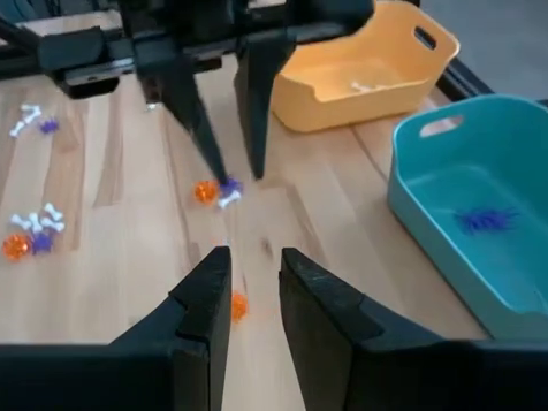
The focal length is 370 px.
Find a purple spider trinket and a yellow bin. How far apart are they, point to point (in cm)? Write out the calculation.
Purple spider trinket: pixel (491, 220), depth ≈ 33.8 cm
Yellow bin: pixel (358, 78), depth ≈ 48.9 cm
Difference in the image plane ≈ 19.3 cm
Depth difference = 48.9 − 33.8 = 15.1 cm
Distance = √(difference in the image plane² + depth difference²) = √(19.3² + 15.1²) = 24.5 cm
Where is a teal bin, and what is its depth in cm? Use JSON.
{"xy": [494, 185], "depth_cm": 36.2}
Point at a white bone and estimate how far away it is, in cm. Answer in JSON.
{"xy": [56, 214], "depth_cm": 37.6}
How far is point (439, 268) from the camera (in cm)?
30.8
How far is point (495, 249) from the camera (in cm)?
32.1
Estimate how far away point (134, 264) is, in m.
0.336
